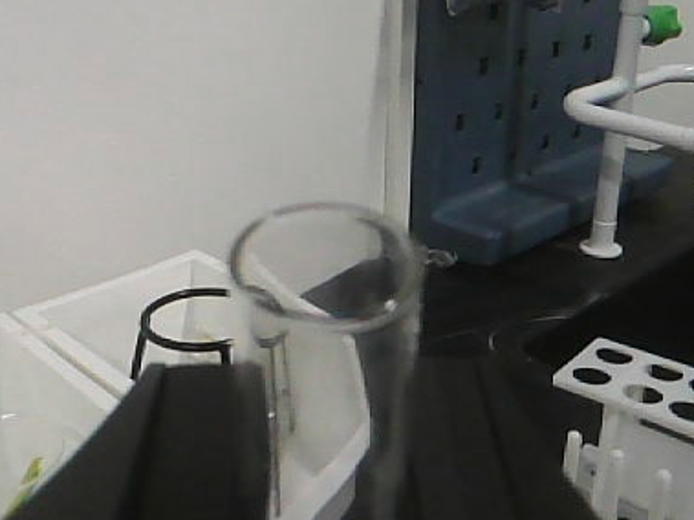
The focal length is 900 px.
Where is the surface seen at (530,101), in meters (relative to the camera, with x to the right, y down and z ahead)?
(0.213, -0.185, 1.053)

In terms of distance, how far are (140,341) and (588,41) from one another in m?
0.751

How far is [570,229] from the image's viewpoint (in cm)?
103.7

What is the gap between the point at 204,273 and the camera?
0.697m

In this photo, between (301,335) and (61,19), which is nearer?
(301,335)

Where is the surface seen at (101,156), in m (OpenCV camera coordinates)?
(-0.193, -0.081, 0.701)

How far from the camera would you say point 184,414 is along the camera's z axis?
10.1 cm

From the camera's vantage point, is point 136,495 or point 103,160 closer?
point 136,495

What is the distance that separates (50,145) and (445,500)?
63.4 cm

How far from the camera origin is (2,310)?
0.681 m

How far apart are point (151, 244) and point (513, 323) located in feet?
1.118

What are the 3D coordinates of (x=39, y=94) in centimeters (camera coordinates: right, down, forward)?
(-22.4, -12.0, 64.8)

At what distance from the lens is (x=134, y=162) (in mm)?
724

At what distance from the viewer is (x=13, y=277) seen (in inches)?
26.73

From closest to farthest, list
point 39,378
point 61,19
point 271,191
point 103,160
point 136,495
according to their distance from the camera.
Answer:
point 136,495 < point 39,378 < point 61,19 < point 103,160 < point 271,191

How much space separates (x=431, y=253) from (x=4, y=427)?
51.6 cm

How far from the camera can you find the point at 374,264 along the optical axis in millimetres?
102

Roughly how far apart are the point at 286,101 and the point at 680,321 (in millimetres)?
532

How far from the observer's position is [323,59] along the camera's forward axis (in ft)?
2.750

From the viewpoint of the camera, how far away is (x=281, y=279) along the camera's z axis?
98mm

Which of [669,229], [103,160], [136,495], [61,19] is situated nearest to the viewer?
[136,495]

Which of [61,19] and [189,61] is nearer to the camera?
[61,19]

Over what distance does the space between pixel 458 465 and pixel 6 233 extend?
2.073 ft
